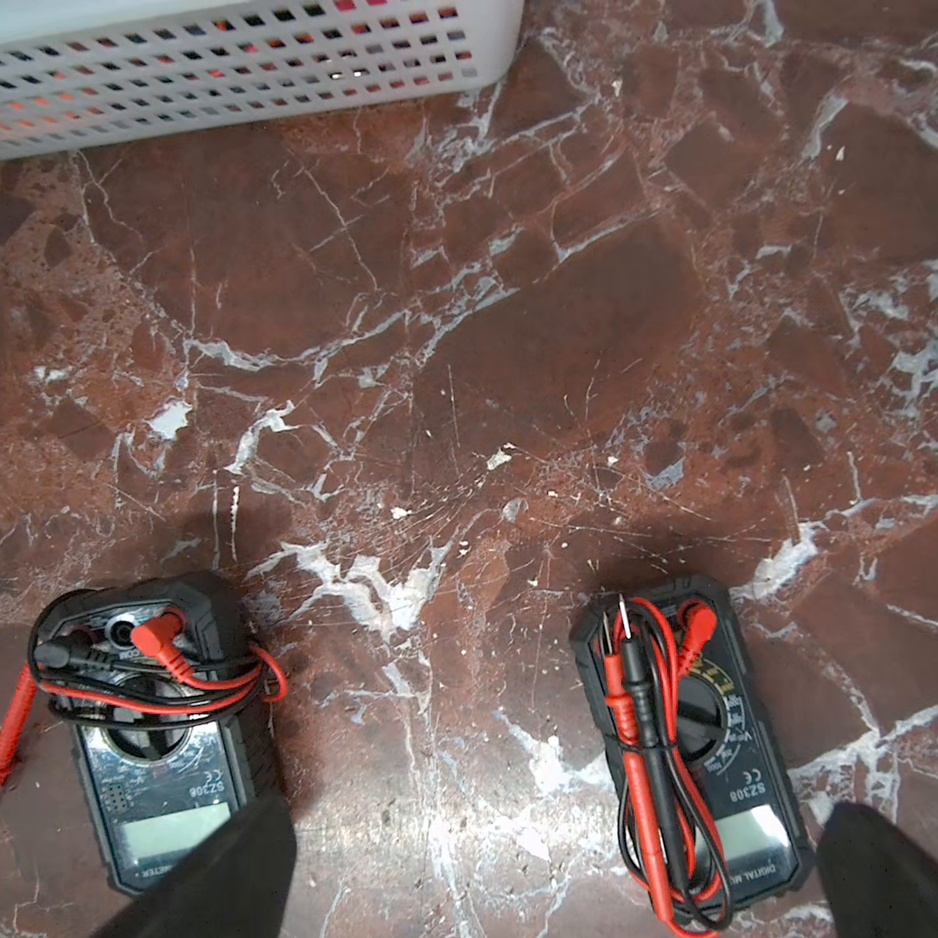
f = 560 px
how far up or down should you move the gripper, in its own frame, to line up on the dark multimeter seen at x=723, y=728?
Move the gripper 8.1 cm down.

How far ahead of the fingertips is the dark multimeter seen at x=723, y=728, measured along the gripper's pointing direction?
9.6 cm forward.

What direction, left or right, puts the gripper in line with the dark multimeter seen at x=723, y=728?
Going by the photo, right.

